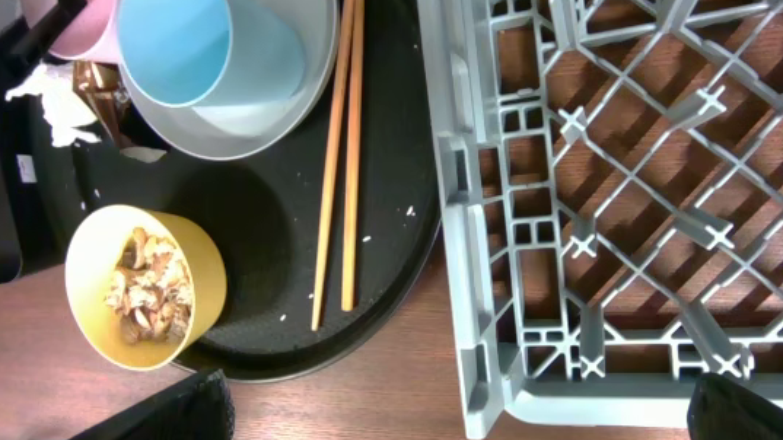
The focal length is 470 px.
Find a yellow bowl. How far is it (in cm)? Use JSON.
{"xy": [102, 235], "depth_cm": 35.8}
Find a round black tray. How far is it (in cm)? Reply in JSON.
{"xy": [248, 198], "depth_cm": 35.3}
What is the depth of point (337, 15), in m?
0.311
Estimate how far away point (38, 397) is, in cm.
44.7
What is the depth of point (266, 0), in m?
0.330
